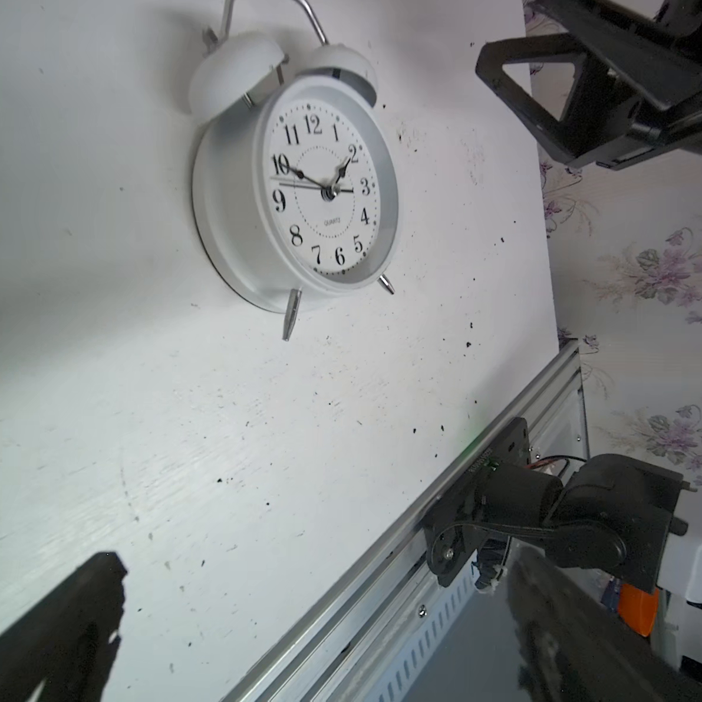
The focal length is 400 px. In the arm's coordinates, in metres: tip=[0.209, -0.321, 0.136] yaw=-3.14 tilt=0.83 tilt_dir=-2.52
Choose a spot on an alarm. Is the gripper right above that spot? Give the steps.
Alarm: pixel (293, 165)
Where the gripper would land: (137, 449)
Error right in the picture ≈ 0.063 m
Error up in the picture ≈ 0.131 m
Picture right, in the arm's axes = (cos(yaw), sin(yaw)) = (cos(-3.14), sin(-3.14)) = (-1.000, -0.002)
Picture up, in the arm's axes = (-sin(yaw), cos(yaw)) = (0.002, -1.000)
Move = error right · picture right + error up · picture up = 0.063 · (-1.000, -0.002) + 0.131 · (0.002, -1.000) = (-0.063, -0.131) m
New position = tip + move = (0.209, -0.321) + (-0.063, -0.131) = (0.146, -0.452) m
Length of the move = √((-0.063)² + (-0.131)²) = 0.145 m
Lined up (within 0.02 m)? 0.145 ≥ 0.02, so no
